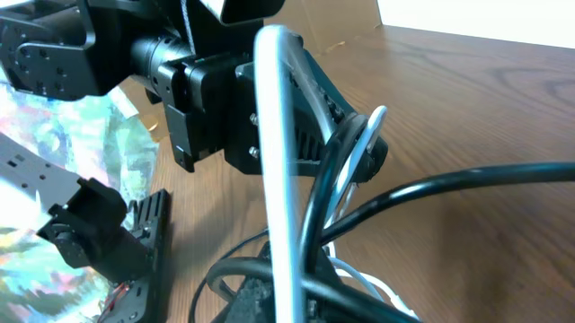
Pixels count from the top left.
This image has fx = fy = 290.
Let me check the distance from pixel (16,165) to pixel (138,91). Answer in cm. Format: JSON Answer: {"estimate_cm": 58.8}
Range to pixel (367,40)? Answer in cm. Format: JSON Answer: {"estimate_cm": 86.1}
Estimate how far pixel (40,123) lies from pixel (367,40) in the physical scene. Answer in cm. Format: JSON Answer: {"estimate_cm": 97.1}
